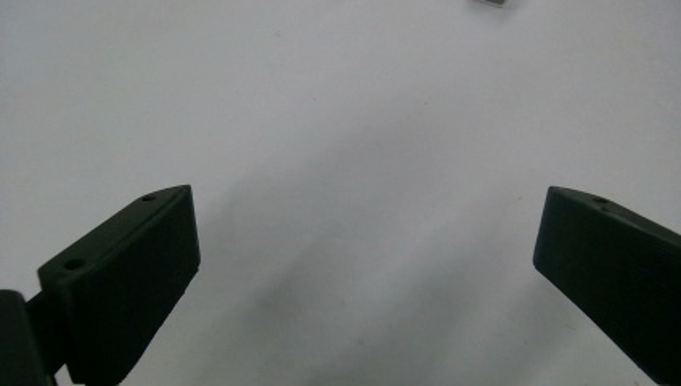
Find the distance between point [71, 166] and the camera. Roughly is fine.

15 centimetres

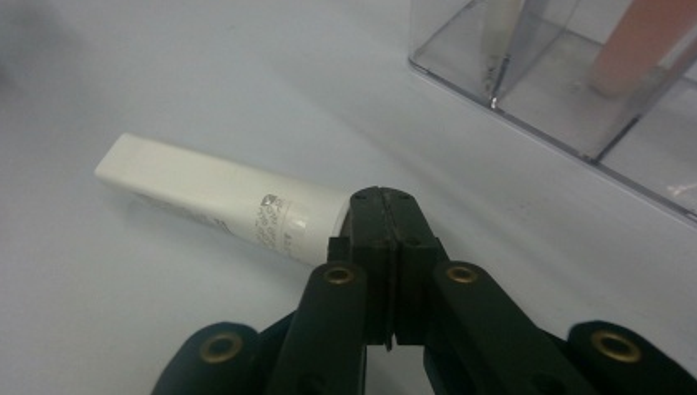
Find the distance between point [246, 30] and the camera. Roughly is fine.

18 centimetres

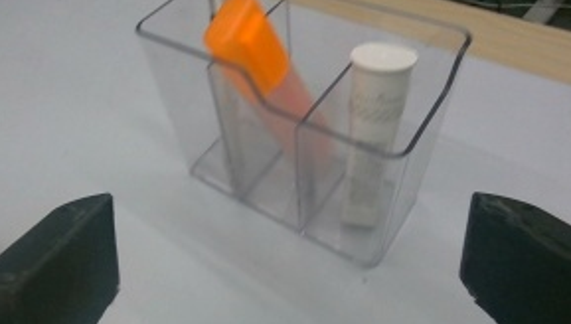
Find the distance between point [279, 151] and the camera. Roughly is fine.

19 centimetres

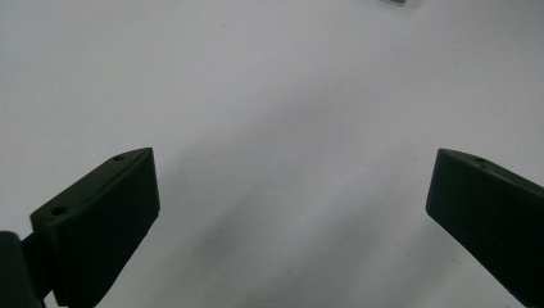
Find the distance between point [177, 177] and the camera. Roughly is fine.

13 centimetres

